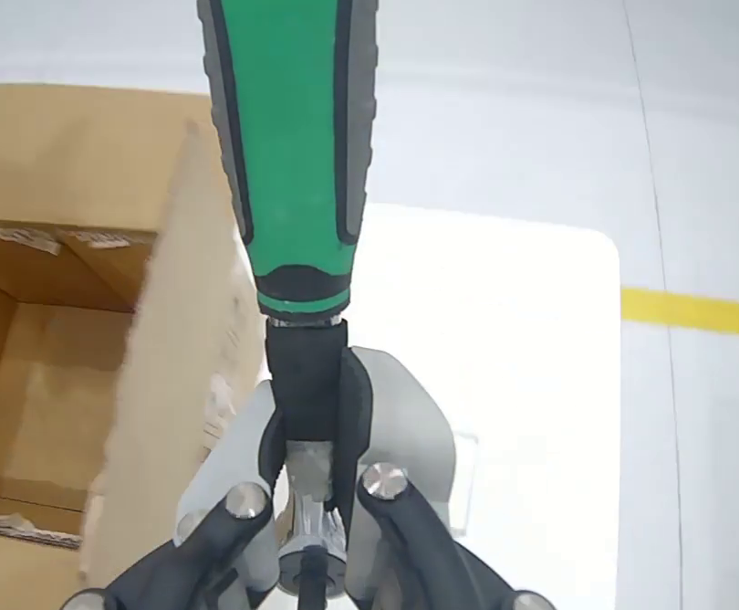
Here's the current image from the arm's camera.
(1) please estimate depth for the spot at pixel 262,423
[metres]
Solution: 0.10 m
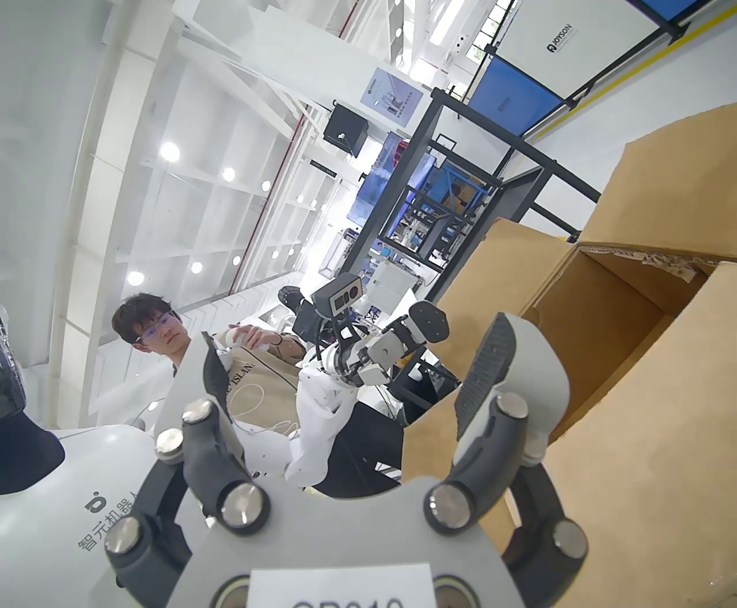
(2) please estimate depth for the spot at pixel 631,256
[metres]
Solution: 0.25 m
